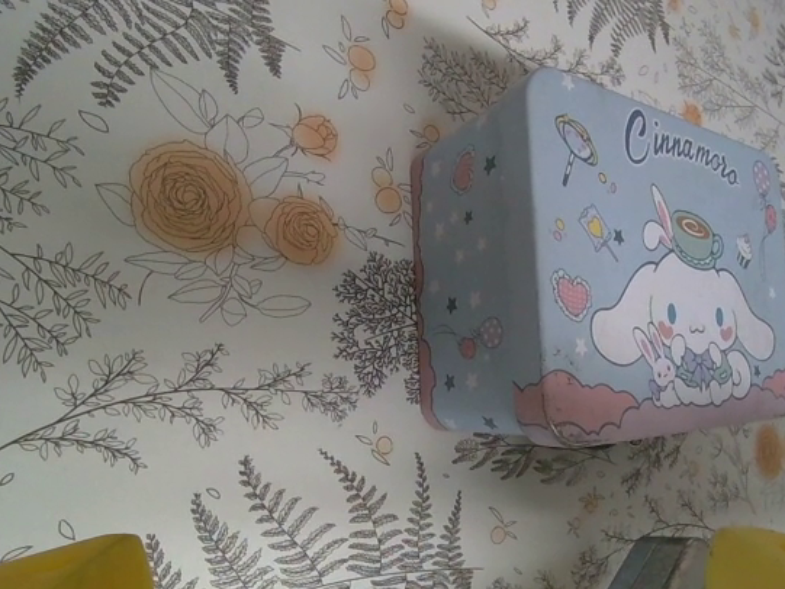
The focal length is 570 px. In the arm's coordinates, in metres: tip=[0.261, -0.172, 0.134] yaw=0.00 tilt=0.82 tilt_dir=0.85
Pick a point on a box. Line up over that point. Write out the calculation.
Box: at (598, 238)
Spot straight below the gripper: (222, 491)
Offset right in the image: about 0.104 m
Offset up in the image: about 0.084 m
Image right, in the arm's axes = (cos(yaw), sin(yaw)) = (cos(0.00), sin(0.00)) = (1.000, 0.000)
Image up, in the arm's axes = (-sin(yaw), cos(yaw)) = (0.000, 1.000)
Move = offset right * image right + offset up * image up = 0.104 * (1.000, 0.000) + 0.084 * (0.000, 1.000) = (0.104, 0.084) m
Target = tip + move = (0.261, -0.172) + (0.104, 0.084) = (0.365, -0.088) m
Distance to move = sqrt(0.104^2 + 0.084^2) = 0.134 m
Lined up before the move (within 0.02 m)? 0.134 >= 0.02, so no
